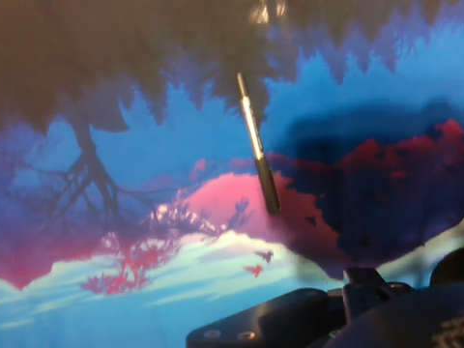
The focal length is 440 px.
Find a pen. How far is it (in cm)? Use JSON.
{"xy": [259, 145], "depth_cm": 41.1}
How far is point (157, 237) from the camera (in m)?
0.43
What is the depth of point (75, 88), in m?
0.39
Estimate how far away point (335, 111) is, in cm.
40.5
